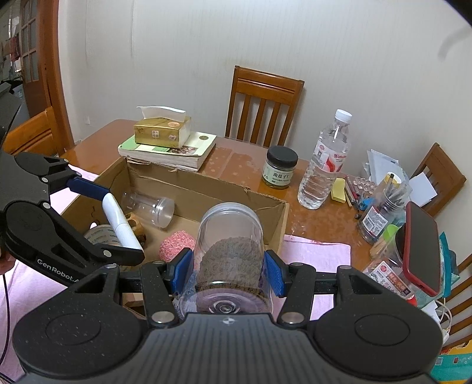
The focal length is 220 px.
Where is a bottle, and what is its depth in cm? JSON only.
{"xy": [333, 146], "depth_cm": 36.6}
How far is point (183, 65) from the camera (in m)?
1.13
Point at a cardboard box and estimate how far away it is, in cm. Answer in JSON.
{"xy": [194, 192], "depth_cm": 36.3}
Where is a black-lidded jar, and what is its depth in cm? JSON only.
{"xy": [282, 159], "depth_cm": 45.7}
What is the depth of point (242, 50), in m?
0.98
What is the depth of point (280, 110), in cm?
111.8
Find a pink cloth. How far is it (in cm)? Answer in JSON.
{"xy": [325, 256], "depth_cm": 37.3}
